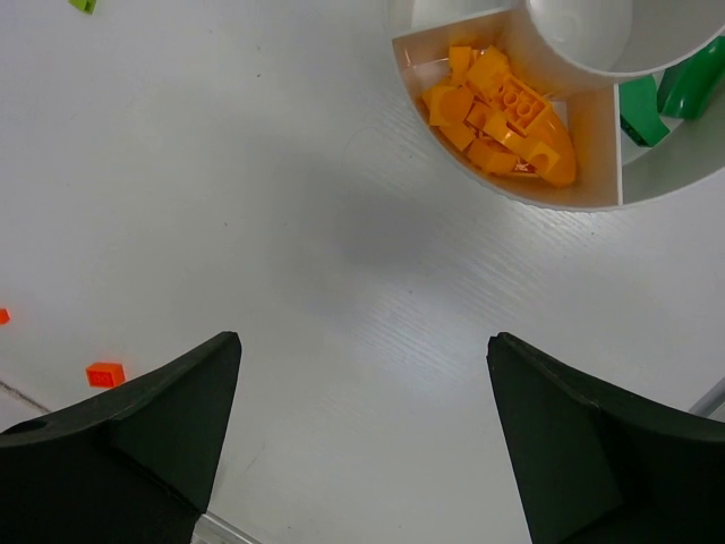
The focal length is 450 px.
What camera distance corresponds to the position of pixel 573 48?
8.09 inches

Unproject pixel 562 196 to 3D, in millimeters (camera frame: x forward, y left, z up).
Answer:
(183, -79, 33)

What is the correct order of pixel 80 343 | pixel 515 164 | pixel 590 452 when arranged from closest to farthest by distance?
pixel 590 452 < pixel 515 164 < pixel 80 343

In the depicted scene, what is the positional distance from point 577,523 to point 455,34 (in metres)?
0.162

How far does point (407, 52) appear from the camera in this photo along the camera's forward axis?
17.5 centimetres

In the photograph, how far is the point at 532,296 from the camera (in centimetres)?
27.1

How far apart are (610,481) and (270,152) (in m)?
0.249

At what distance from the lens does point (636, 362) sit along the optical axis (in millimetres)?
272

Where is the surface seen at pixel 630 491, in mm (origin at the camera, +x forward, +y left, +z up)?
(69, -41, -34)

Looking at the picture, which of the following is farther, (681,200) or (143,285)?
(143,285)

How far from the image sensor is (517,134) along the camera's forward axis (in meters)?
0.194

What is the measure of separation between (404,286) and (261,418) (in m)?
0.155

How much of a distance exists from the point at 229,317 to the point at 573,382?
260 mm

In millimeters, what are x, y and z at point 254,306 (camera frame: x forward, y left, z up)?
(308, 80, -20)

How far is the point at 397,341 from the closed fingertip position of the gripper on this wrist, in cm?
15.0

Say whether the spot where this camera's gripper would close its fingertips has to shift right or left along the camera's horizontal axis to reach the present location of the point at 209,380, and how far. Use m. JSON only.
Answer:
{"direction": "left", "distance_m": 0.041}

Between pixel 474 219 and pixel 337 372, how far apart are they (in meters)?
0.140

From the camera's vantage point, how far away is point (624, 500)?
0.233ft

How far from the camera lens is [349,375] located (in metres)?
0.311

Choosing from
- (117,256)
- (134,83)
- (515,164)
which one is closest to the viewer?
(515,164)

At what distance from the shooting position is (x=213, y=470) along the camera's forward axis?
124mm

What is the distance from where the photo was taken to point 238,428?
1.128ft

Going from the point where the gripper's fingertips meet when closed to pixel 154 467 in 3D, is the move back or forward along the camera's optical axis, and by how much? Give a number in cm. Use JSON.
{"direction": "back", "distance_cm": 6.0}

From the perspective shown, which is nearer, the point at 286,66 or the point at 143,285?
the point at 286,66

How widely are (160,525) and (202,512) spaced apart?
27 millimetres

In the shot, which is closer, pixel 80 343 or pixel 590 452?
pixel 590 452

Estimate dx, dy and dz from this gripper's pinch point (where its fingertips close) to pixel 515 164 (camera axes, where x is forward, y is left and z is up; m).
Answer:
(0.063, -0.072, 0.075)
